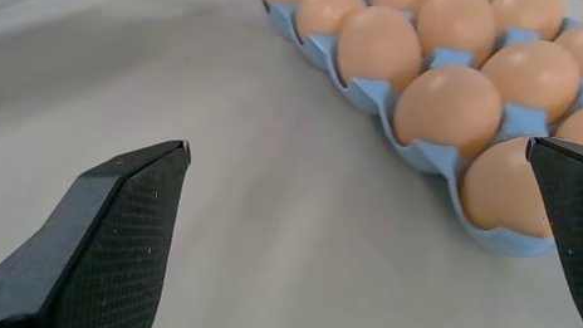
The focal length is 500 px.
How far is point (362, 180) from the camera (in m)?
0.234
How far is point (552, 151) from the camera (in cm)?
9.7
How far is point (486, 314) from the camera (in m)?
0.176
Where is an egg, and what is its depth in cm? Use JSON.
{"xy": [450, 107], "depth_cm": 20.5}
